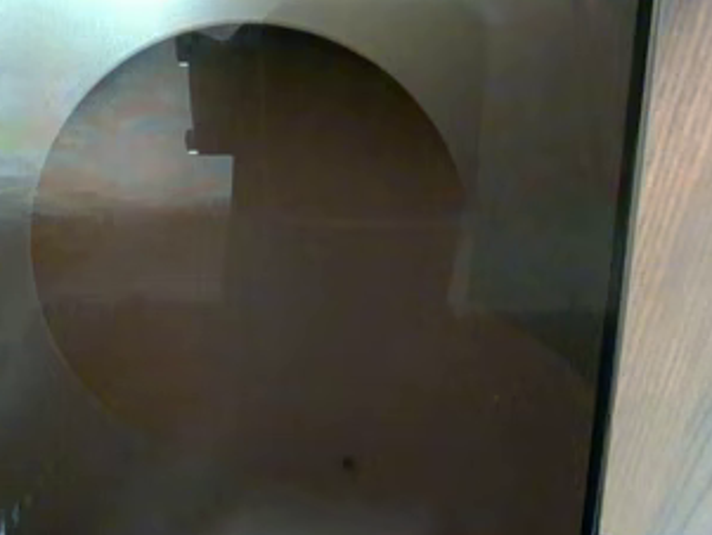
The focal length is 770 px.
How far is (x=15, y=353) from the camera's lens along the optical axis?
0.079m

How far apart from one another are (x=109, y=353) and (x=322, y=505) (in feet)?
0.095

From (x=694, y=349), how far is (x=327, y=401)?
39.4 cm

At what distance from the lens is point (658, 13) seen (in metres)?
0.291

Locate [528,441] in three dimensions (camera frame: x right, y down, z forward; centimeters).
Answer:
(1.9, 2.0, 8.7)

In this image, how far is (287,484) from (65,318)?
0.030 meters

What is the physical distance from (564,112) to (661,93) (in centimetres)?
25.6

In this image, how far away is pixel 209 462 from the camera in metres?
0.083

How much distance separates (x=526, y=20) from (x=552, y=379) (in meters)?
0.038

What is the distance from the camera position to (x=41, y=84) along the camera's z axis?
2.95 inches

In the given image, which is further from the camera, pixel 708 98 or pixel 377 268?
pixel 708 98

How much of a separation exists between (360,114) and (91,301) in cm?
3.4

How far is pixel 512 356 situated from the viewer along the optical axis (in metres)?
0.085

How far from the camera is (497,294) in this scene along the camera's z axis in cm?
8.4

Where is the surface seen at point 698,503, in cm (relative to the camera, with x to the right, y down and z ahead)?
(23.8, 16.6, 55.5)

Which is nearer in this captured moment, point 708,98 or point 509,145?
point 509,145

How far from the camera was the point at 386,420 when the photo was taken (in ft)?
0.278

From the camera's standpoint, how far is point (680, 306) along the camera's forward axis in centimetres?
40.4

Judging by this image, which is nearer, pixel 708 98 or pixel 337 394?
pixel 337 394

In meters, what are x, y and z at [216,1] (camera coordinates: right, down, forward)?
(-0.014, -0.026, 0.075)

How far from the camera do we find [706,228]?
375 mm
